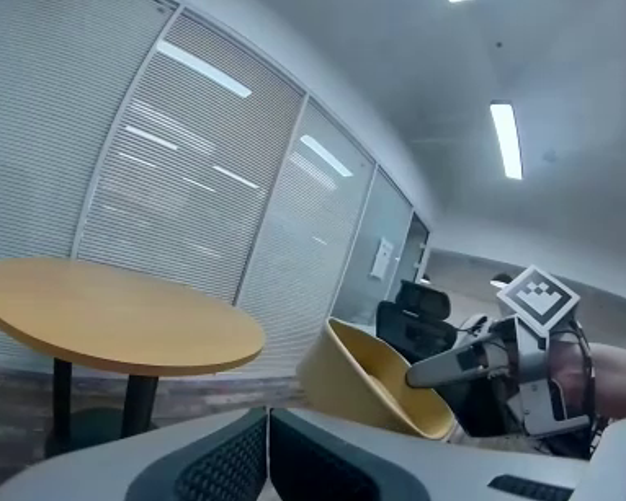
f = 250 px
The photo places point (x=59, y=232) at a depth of 1.0 m.
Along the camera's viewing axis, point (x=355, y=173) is 2.8 m out.
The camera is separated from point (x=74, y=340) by 0.3 m.
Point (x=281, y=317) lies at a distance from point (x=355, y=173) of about 1.8 m.
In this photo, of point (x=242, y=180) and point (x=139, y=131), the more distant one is point (x=242, y=180).
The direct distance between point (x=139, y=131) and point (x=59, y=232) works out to 0.8 m.
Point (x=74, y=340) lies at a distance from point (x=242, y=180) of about 1.7 m.
